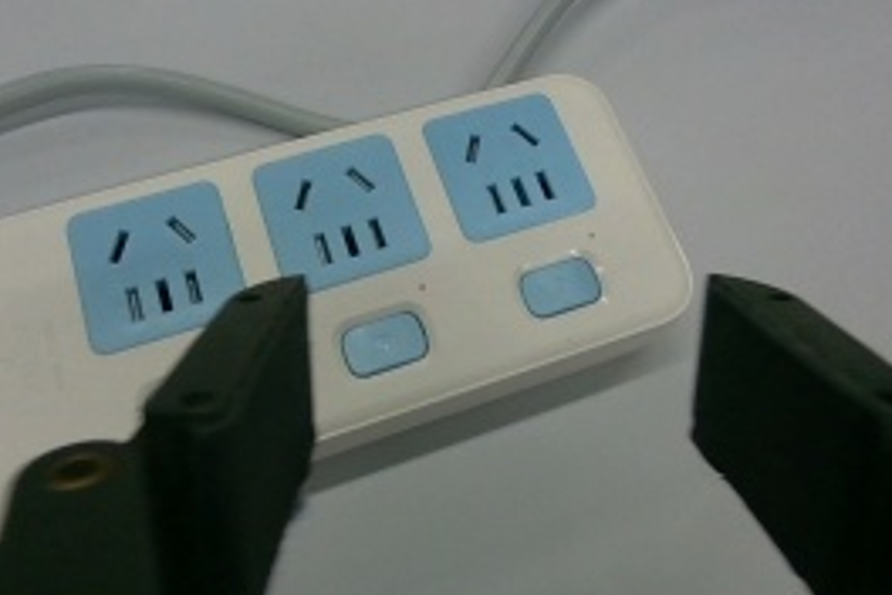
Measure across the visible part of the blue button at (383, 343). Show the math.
Real span ~ 1.8 cm
Edge pixels: (347, 355), (424, 330)
Span in pixels = sqrt((424 - 347)**2 + (355 - 330)**2) = 81 px
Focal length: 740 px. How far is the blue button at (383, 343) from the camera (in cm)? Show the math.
Depth = focal length * real span / span in pixels = 740 * 1.8 / 81 = 16.4 cm
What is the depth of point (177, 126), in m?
0.21
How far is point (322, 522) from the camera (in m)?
0.17
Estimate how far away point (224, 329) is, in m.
0.09
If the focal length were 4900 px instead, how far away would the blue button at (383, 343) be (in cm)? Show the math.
Depth = focal length * real span / span in pixels = 4900 * 1.8 / 81 = 108.9 cm
